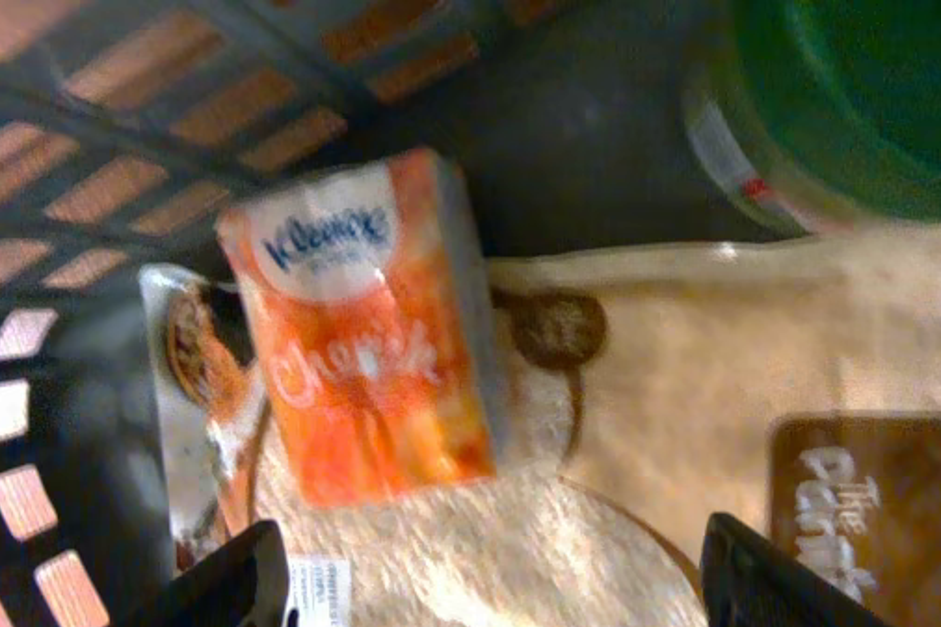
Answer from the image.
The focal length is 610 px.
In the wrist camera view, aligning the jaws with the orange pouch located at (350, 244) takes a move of 3 cm to the left and 3 cm up.
